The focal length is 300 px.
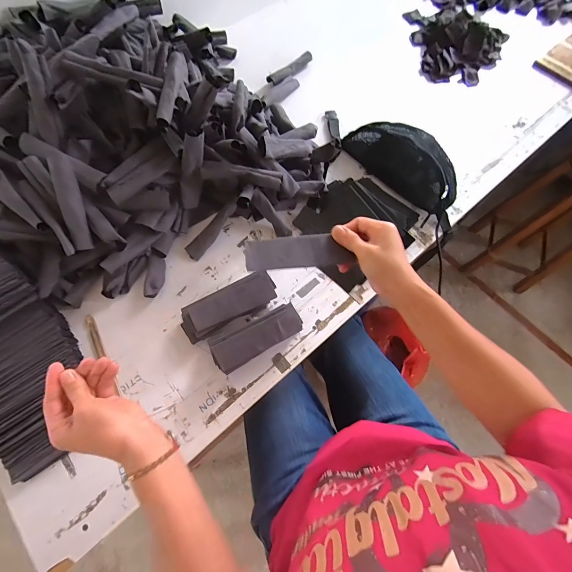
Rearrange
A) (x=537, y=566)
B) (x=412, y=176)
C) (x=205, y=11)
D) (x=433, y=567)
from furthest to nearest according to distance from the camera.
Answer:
(x=205, y=11) → (x=412, y=176) → (x=433, y=567) → (x=537, y=566)

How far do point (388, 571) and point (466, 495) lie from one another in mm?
87

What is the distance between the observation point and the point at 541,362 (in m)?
1.42

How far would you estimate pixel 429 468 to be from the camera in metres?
0.29

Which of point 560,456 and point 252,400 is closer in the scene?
point 560,456

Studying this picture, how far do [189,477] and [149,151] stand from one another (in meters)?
0.52

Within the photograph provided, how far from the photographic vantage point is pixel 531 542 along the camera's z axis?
0.20m

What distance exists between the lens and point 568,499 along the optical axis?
0.747ft

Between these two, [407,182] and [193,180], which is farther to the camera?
[407,182]

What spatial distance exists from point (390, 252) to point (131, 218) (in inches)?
18.17

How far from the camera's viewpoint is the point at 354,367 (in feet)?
2.00

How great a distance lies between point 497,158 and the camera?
2.460 feet

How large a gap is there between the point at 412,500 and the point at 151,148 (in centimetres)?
61.9

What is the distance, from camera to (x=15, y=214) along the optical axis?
19.87 inches

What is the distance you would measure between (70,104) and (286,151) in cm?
37.6

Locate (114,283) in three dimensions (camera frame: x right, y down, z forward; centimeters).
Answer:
(-31.2, -0.5, 55.3)

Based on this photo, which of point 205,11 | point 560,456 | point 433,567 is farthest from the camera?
point 205,11

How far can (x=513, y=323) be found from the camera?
1414mm

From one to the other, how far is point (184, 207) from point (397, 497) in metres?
0.56

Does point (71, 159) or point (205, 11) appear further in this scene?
point (205, 11)

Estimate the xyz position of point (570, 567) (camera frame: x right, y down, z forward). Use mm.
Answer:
(174, 173, 186)

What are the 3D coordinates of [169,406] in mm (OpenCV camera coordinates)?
(-192, 199, 501)

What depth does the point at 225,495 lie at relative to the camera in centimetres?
111.7
